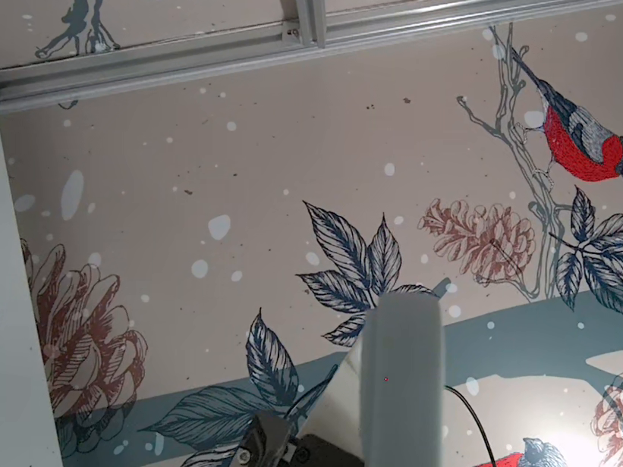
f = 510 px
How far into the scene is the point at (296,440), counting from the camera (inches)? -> 11.0 inches
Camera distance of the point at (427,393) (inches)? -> 2.9 inches
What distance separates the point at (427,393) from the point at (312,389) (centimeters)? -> 67.4 centimeters
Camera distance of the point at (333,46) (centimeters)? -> 75.1 centimeters
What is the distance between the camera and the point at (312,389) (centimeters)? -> 72.1 centimeters
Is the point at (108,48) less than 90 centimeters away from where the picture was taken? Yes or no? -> yes
